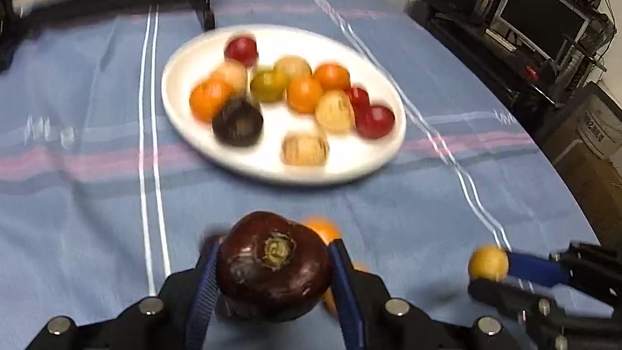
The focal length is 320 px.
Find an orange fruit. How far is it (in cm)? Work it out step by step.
Pixel: (303, 97)
Endpoints: (295, 111), (311, 77)
Apparent size = sqrt((311 - 295)^2 + (111 - 77)^2) = 38 px
Real size: about 3.9 cm
Depth = focal length * real size / apparent size = 320 * 3.9 / 38 = 32.8 cm
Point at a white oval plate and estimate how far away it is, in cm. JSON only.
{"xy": [312, 45], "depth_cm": 39.8}
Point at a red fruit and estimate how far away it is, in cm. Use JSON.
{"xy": [242, 50], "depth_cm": 34.9}
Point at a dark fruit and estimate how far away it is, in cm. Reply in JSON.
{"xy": [274, 262], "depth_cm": 10.5}
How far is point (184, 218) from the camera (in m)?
0.239
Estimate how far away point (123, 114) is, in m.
0.300
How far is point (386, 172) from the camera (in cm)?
29.6
